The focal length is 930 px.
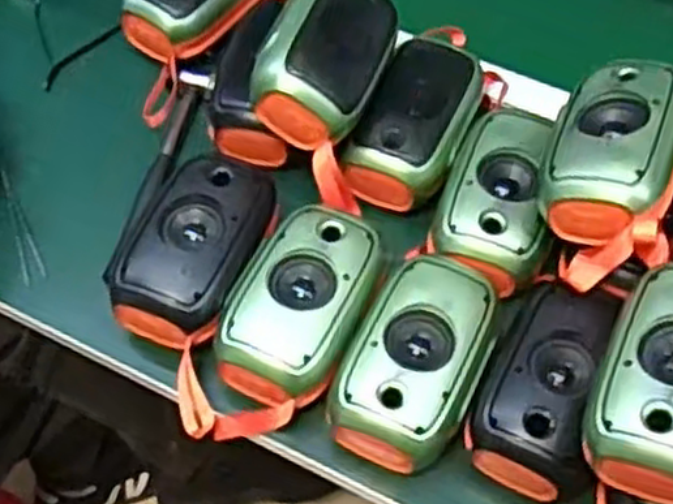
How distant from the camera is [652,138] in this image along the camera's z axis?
0.698 m

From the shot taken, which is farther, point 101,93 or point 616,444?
point 101,93

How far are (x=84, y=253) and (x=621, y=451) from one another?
0.475 m

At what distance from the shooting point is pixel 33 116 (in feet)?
2.826

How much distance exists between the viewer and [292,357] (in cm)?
68.6

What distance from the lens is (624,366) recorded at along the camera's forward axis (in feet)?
2.009

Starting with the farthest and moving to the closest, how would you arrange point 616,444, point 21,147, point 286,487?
point 286,487 → point 21,147 → point 616,444

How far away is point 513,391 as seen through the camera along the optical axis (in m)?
0.678

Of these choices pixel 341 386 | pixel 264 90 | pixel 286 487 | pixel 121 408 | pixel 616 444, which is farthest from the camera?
pixel 286 487

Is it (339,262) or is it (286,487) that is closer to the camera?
(339,262)

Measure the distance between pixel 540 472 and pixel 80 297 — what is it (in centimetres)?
40.3

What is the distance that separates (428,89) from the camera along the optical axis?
82.1 centimetres

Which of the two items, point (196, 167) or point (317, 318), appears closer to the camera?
point (317, 318)

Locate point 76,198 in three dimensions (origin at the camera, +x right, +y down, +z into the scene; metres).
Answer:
(-0.237, -0.049, 0.842)

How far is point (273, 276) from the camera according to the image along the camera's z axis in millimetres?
718

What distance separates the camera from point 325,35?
2.512ft

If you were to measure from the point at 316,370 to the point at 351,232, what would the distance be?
0.389 ft

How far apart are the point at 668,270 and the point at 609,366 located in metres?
0.087

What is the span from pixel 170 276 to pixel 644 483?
37.2 centimetres

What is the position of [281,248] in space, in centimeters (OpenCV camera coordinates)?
(-4.3, -0.3, 72.4)

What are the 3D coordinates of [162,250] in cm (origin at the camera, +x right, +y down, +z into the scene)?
(-13.6, -0.1, 72.6)

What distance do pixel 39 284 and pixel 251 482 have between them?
55.9 centimetres

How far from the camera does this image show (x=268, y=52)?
746mm
